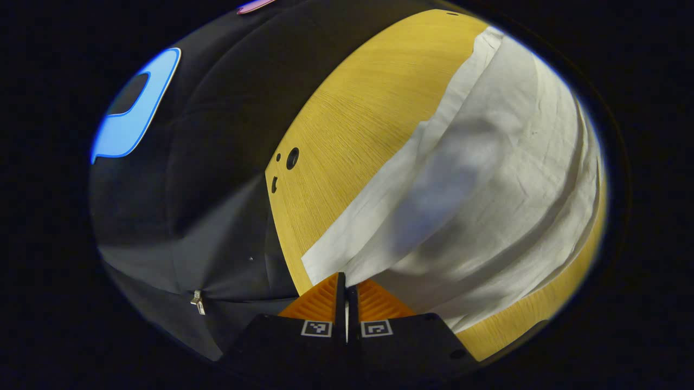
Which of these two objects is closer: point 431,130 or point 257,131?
point 431,130

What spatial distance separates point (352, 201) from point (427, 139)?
0.117 metres

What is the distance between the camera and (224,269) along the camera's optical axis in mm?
438

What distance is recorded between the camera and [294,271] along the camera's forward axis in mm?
277

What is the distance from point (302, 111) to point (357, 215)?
0.390m

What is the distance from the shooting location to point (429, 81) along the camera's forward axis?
0.521 feet

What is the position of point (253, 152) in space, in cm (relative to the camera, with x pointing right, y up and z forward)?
(-26.8, 15.1, 43.5)

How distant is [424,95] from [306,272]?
33.4 cm

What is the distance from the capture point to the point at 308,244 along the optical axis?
265 millimetres

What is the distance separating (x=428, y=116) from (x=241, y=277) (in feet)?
2.267

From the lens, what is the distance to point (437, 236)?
119 mm

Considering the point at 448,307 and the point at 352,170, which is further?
the point at 352,170

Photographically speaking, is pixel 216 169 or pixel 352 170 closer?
pixel 352 170

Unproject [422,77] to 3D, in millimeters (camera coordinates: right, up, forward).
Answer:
(105, 189, 166)

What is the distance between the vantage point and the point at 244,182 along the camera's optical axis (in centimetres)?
51.3

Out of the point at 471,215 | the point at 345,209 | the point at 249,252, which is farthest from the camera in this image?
the point at 249,252

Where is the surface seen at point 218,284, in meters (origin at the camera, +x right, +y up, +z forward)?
(-0.439, -0.334, 0.402)

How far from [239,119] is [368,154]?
325 mm

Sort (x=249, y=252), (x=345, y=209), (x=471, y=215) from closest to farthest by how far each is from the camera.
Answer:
(x=471, y=215) → (x=345, y=209) → (x=249, y=252)

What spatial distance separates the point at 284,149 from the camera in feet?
1.468

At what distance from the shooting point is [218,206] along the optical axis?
1.525ft

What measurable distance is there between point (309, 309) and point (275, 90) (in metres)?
0.443

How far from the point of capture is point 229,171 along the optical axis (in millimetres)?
418
